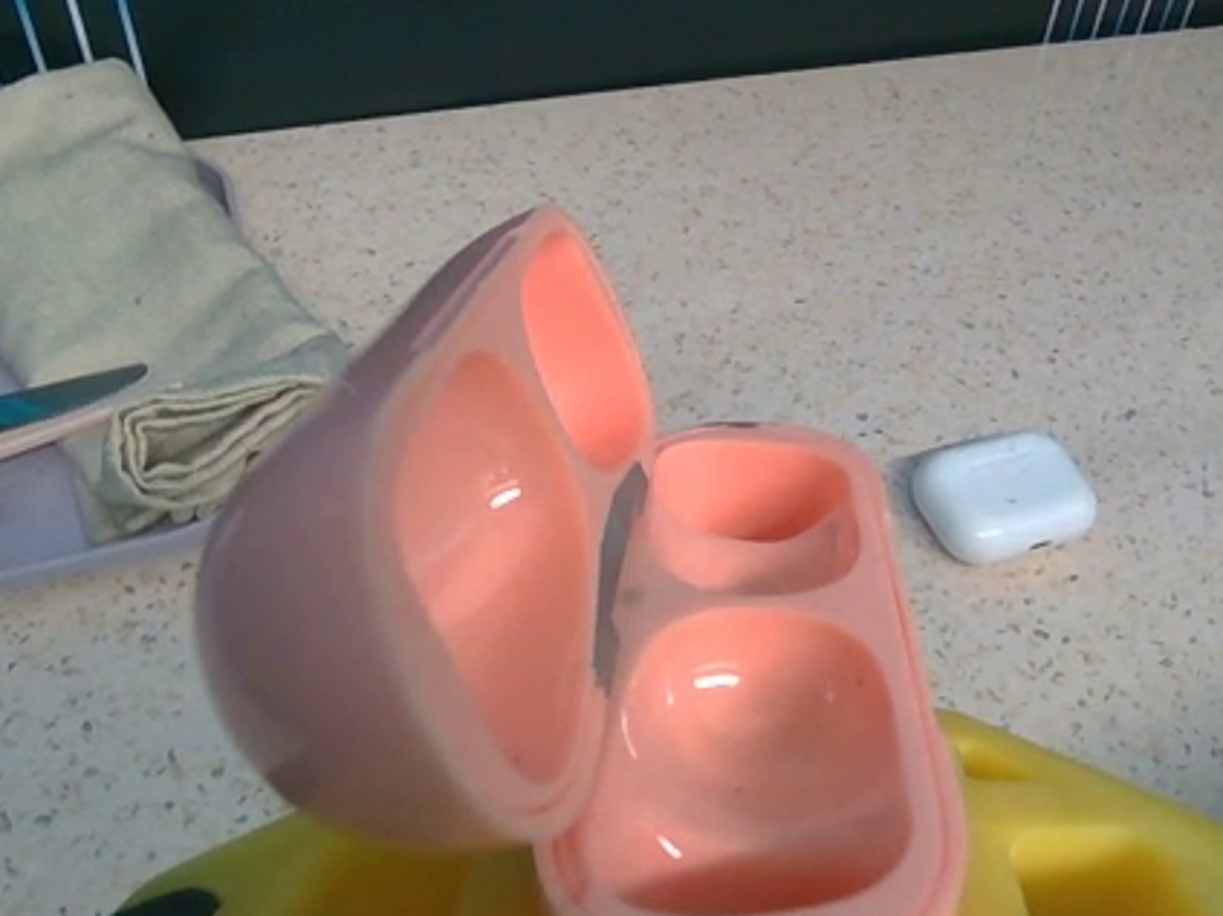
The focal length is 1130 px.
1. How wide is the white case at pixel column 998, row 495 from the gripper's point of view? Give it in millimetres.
Width-wise, the white case at pixel column 998, row 495 comes in at 59 mm.
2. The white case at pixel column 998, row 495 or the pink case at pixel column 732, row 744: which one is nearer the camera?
For the white case at pixel column 998, row 495 versus the pink case at pixel column 732, row 744, closer to the camera is the pink case.
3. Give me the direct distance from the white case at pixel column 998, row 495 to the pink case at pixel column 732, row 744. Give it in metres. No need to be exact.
The distance from the white case at pixel column 998, row 495 to the pink case at pixel column 732, row 744 is 0.32 m.
